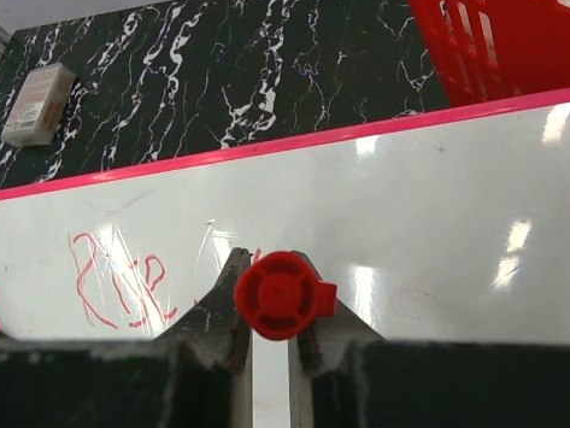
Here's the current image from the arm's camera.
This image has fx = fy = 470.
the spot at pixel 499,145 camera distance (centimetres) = 19
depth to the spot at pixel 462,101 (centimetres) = 35
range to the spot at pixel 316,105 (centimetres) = 46
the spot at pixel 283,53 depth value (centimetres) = 50
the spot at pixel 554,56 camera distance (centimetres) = 21
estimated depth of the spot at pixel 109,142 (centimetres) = 56
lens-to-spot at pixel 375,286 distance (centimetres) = 22
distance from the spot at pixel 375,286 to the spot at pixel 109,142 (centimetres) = 44
